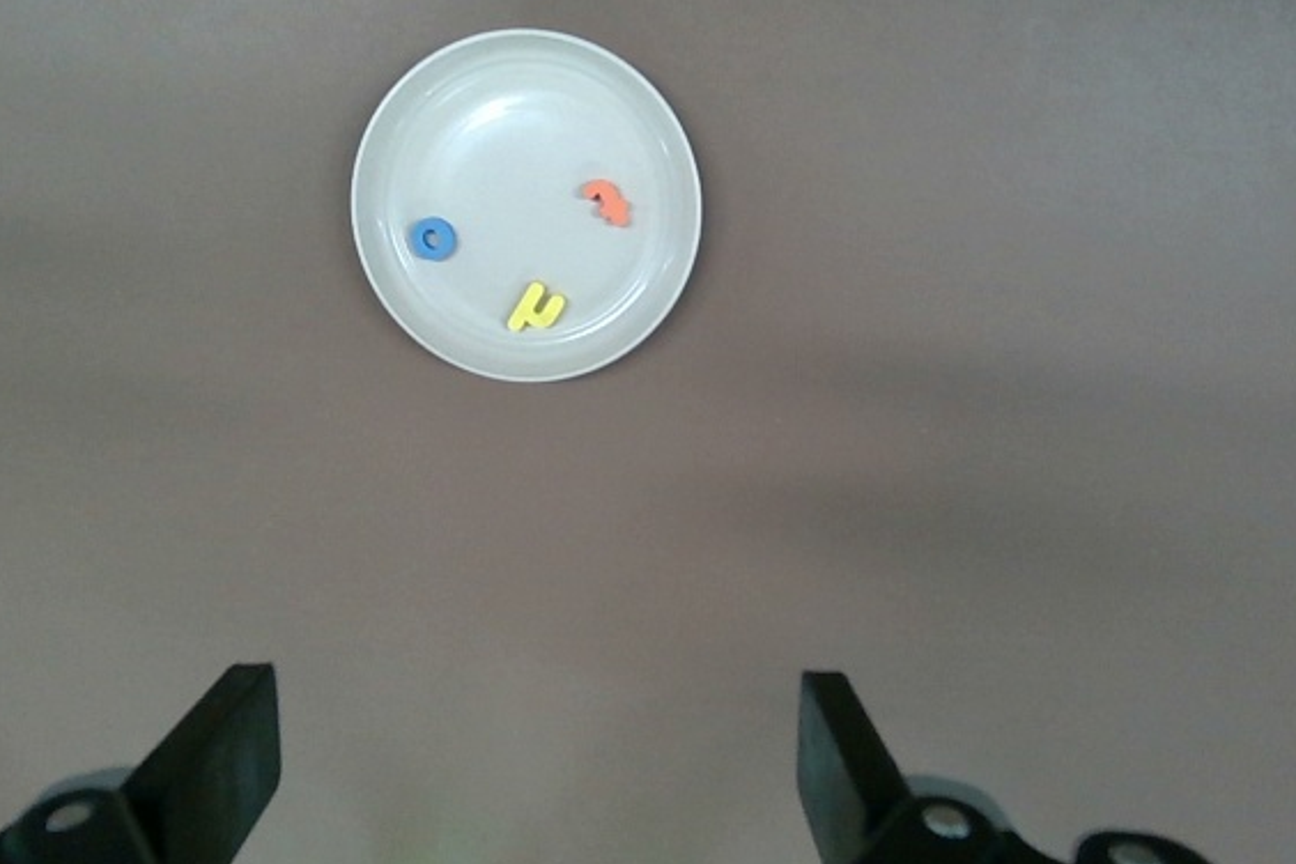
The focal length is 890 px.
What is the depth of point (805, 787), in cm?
14.0
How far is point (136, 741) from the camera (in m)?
0.629
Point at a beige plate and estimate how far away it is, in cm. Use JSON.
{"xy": [508, 122], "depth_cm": 51.2}
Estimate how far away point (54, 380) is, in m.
0.561
